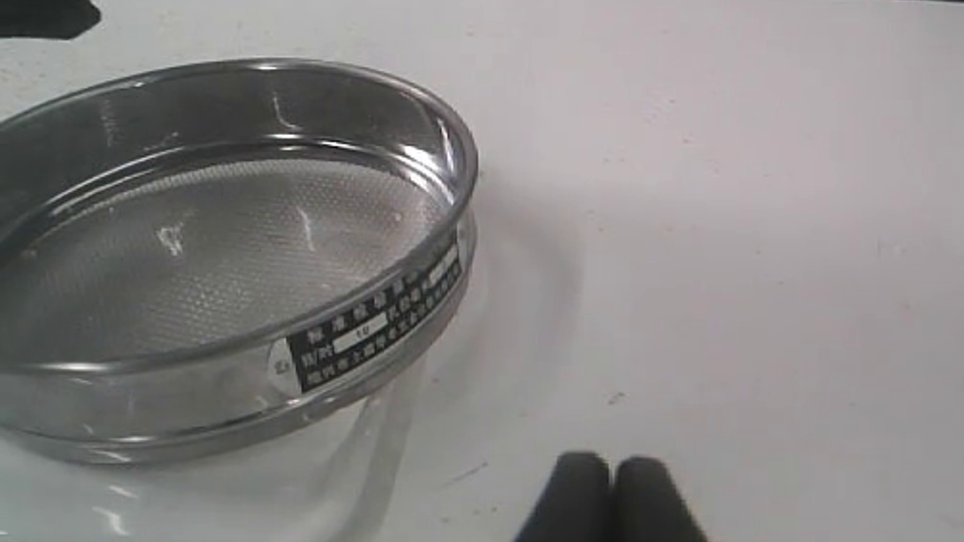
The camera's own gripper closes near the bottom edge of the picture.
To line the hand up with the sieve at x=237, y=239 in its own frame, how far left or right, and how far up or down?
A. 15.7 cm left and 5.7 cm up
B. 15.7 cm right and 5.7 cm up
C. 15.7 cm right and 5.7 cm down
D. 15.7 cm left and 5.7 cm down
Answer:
D
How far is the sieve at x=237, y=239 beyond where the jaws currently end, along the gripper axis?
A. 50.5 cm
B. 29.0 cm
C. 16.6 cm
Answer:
B
